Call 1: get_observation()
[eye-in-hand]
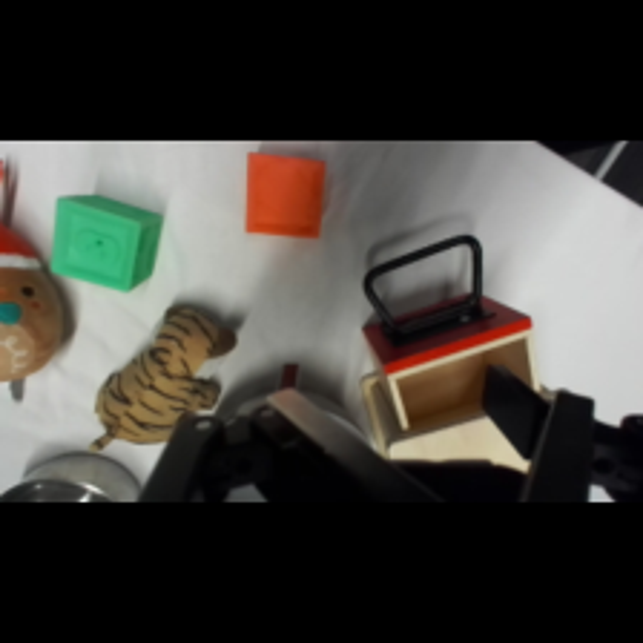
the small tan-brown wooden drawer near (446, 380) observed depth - 0.356 m.
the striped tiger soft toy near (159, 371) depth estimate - 0.283 m.
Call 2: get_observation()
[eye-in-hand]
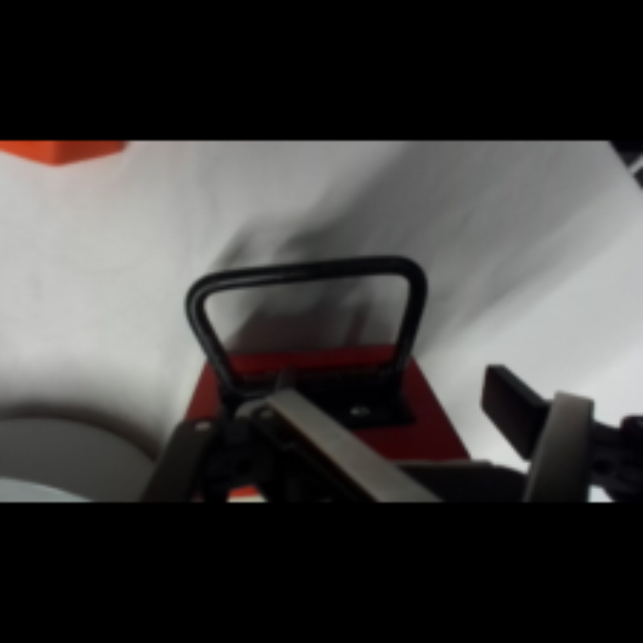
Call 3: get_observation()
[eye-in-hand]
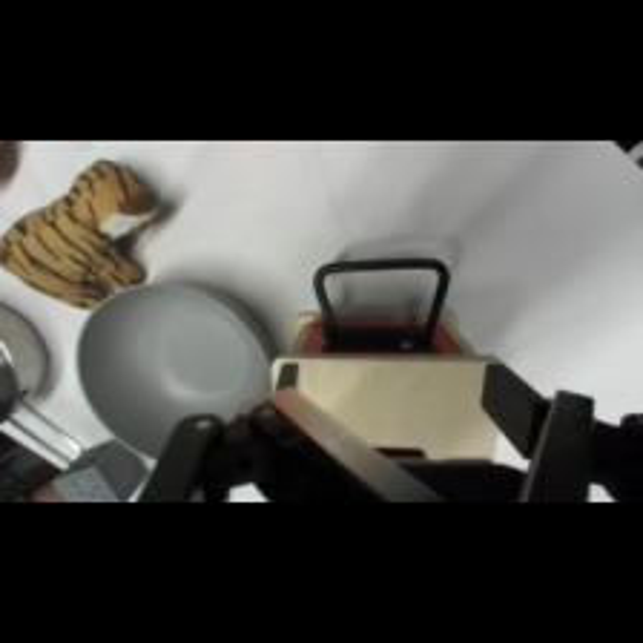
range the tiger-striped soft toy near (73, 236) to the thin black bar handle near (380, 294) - 0.254 m.
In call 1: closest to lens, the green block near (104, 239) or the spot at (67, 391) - The green block near (104, 239).
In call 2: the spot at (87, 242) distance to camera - 0.165 m.
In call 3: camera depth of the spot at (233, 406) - 0.361 m.
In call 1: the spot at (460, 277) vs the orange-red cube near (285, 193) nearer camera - The orange-red cube near (285, 193).
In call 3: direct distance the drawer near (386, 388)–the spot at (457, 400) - 0.047 m.
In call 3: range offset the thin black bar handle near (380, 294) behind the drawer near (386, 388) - 0.093 m.
